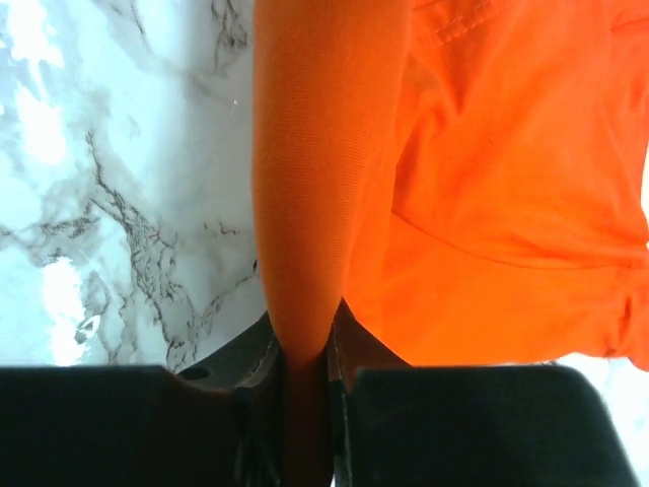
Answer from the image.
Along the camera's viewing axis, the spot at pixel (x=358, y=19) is 9 centimeters out.
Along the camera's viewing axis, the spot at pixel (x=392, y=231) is 18 centimeters out.
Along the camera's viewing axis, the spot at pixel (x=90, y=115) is 14 centimeters out.
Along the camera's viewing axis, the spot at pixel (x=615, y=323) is 24 centimeters out.
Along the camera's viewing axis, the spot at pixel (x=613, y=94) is 22 centimeters out.
